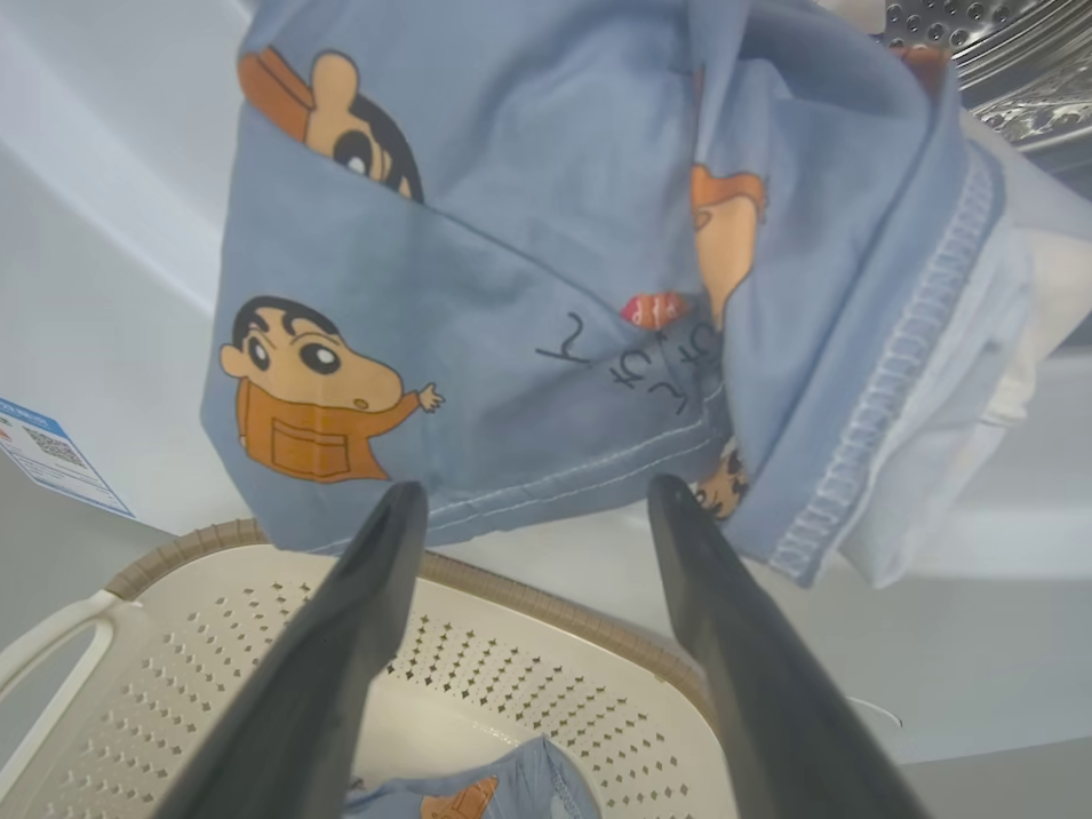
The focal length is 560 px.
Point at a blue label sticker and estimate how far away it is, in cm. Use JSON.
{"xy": [31, 437], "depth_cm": 27.6}
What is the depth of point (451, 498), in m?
0.14
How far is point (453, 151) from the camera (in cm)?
9.6
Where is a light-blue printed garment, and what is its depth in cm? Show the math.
Position in the image: (615, 211)
Endpoints: (223, 253), (958, 301)
Apparent size = √((958 − 223)² + (301 − 253)²) = 737 px
Actual size ≈ 13.2 cm
Depth = focal length × actual size / apparent size = 560 × 13.2 / 737 = 10.0 cm
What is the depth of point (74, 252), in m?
0.16
